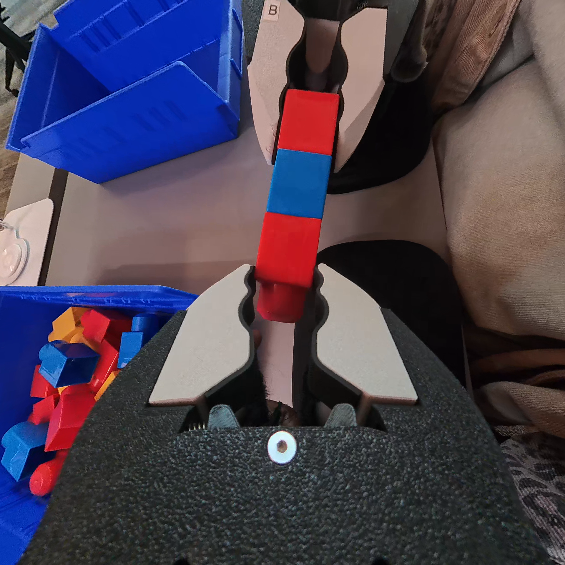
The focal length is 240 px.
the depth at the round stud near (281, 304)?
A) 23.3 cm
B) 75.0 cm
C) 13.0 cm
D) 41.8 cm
C)
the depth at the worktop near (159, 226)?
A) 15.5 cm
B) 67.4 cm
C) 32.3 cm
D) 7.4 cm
C)
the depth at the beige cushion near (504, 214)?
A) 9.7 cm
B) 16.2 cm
B)
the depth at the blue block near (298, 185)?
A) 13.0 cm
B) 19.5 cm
A)
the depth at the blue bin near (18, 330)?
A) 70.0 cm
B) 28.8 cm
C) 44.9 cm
B)
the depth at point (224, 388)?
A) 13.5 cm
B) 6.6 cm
B)
